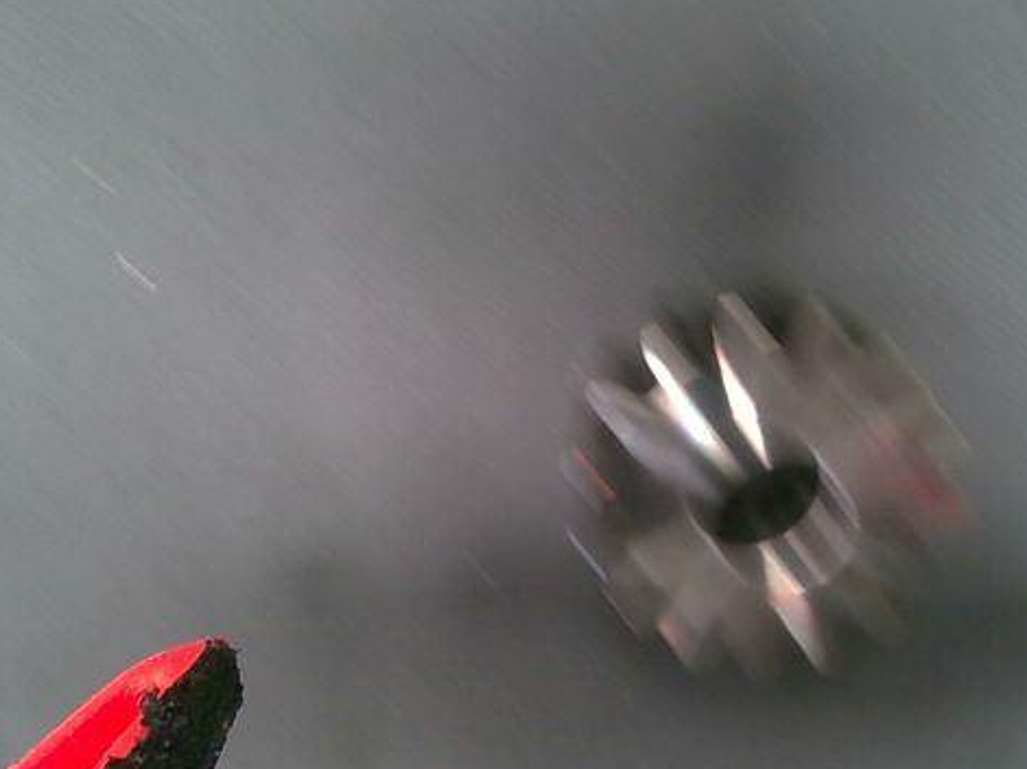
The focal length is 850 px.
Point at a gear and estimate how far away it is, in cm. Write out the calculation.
Position in the image: (770, 488)
Endpoints: (586, 394), (912, 571)
Span in the image = √((912 - 586)² + (571 - 394)²) = 371 px
Actual span ≈ 5.2 cm
Distance from the camera = focal length × actual span / span in the image = 850 × 5.2 / 371 = 11.9 cm
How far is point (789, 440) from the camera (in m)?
0.110
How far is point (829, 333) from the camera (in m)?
0.106
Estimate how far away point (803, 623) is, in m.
0.121
